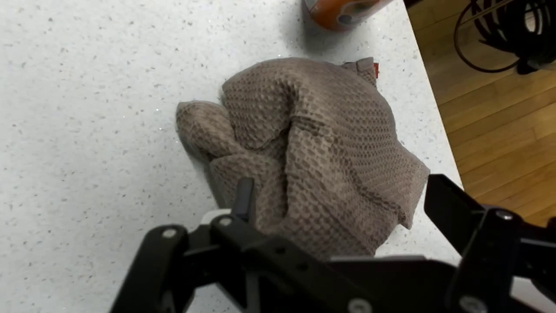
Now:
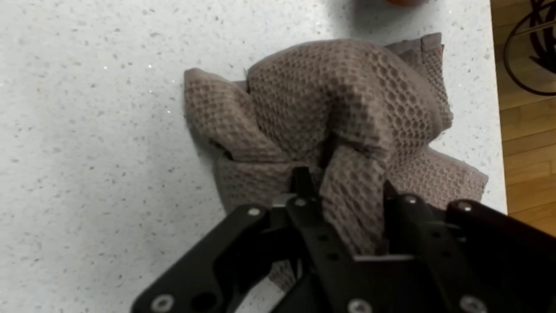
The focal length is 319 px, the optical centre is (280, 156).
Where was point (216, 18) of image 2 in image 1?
[202, 65]
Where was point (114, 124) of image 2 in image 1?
[137, 158]
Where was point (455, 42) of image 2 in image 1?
[387, 50]
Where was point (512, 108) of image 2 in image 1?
[486, 85]
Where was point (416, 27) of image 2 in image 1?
[355, 44]
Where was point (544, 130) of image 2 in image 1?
[521, 100]
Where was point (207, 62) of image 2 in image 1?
[200, 99]
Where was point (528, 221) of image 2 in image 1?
[524, 188]
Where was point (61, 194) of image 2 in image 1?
[103, 219]
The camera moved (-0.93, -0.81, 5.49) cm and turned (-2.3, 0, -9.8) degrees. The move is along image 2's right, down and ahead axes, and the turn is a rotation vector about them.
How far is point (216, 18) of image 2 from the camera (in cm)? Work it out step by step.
Match in image 1: (202, 65)
Lens distortion: small
With the camera's turn undone = (202, 65) rotated by (2.3, 0, 9.8) degrees = (219, 39)
Parallax in y = 39 - 18 = 21 px
Pixels from centre = 39 - 156 = -117 px
Depth = (focal length * move down - pixels from centre * move ahead) / parallax = (319 * (-0.81) - (-117) * 5.49) / 21 = (-258.39 - (-642.33)) / 21 = 383.94 / 21 = 18.3 cm
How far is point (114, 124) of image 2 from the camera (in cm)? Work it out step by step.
Match in image 1: (137, 158)
Lens distortion: small
With the camera's turn undone = (137, 158) rotated by (2.3, 0, 9.8) degrees = (140, 121)
Parallax in x = 140 - 114 = 26 px
Pixels from centre = 140 - 280 = -140 px
Depth = (focal length * move right - pixels from centre * move ahead) / parallax = (319 * (-0.93) - (-140) * 5.49) / 26 = (-296.67 - (-768.6)) / 26 = 471.93 / 26 = 18.2 cm
